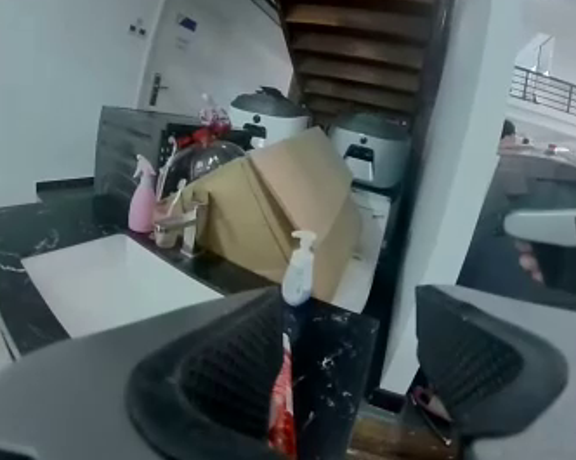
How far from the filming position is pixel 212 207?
0.706 metres

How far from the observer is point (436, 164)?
1.069 m

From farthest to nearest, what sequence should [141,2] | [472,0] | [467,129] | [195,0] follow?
[195,0]
[141,2]
[472,0]
[467,129]

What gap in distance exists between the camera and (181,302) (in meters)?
0.678

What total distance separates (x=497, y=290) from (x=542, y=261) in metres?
0.682

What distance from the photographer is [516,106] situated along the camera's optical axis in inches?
144.06

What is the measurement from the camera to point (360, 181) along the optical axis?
1470mm

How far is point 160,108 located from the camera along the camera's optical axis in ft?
8.633

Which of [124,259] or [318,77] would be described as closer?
[124,259]

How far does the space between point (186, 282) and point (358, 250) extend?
0.763m

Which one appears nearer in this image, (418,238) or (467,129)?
(467,129)

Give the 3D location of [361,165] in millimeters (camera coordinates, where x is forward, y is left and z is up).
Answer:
(1458, -428, 371)

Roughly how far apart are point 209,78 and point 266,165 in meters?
3.147

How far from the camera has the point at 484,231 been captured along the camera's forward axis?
29.25 inches

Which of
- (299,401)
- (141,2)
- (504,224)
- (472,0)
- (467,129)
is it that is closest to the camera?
(504,224)

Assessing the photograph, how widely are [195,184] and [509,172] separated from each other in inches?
38.43

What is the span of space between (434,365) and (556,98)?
6769mm

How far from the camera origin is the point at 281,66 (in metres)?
3.993

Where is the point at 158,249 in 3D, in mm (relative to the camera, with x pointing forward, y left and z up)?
(724, 352, -61)

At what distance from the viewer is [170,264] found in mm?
686

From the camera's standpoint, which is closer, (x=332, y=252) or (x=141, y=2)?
(x=332, y=252)

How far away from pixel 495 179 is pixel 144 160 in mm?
1128

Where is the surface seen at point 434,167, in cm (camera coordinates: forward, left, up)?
(111.0, -70.8, 28.4)
